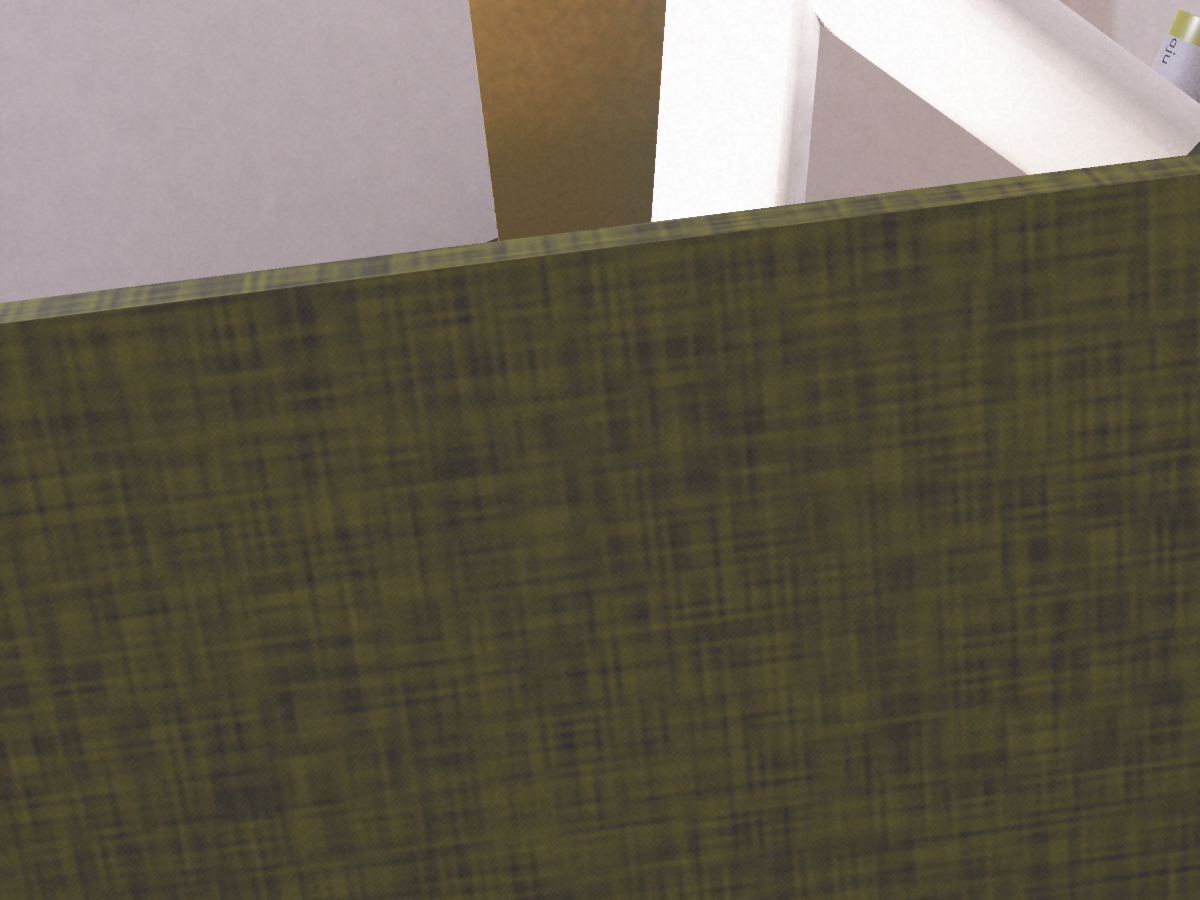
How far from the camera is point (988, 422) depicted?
2.412ft

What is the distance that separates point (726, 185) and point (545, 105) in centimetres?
155.5

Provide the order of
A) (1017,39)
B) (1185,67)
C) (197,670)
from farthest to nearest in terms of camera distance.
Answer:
(1185,67) → (1017,39) → (197,670)

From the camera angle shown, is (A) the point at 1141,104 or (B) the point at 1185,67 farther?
(B) the point at 1185,67

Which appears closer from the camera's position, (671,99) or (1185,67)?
(671,99)

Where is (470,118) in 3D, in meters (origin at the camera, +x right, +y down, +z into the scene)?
(-0.261, -0.669, 4.547)

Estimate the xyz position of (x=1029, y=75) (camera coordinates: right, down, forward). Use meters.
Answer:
(0.204, -0.178, 1.070)

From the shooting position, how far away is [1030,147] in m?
1.09

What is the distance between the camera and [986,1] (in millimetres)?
1065

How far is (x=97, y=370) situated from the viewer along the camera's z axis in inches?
27.60

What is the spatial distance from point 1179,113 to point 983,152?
9.749 ft

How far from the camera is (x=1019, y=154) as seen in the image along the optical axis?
1097 mm

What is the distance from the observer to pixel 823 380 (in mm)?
724

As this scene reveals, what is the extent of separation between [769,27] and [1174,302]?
1.291ft

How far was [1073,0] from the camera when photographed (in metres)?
3.75

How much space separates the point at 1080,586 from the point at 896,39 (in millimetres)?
394

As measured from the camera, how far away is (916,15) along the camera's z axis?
41.88 inches

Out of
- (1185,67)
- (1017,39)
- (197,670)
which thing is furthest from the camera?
(1185,67)

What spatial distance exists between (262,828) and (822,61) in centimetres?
359.7

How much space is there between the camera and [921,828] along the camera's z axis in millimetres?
796

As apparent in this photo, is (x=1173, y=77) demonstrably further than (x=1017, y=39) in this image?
Yes

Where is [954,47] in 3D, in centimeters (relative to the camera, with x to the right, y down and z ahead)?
(16.8, -19.1, 106.8)

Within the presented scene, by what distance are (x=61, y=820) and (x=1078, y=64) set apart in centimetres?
59.9
